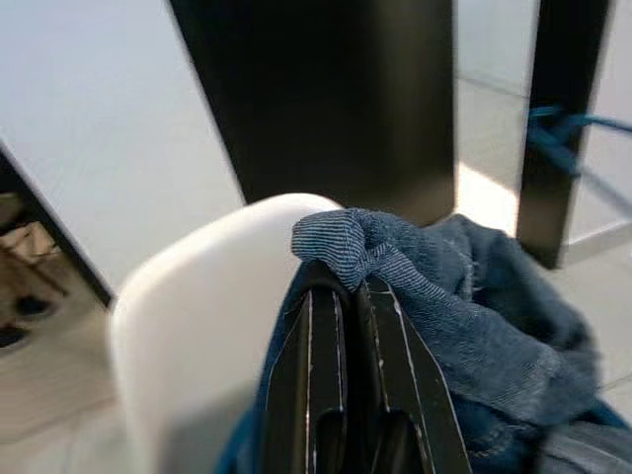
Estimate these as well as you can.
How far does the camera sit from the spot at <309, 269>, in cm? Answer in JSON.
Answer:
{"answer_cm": 9.5}
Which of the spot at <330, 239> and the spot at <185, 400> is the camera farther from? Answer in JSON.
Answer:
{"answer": "spot at <185, 400>"}
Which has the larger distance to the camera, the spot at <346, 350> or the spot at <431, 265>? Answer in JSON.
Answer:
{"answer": "spot at <431, 265>"}
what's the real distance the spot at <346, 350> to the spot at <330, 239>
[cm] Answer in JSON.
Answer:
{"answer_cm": 2.7}
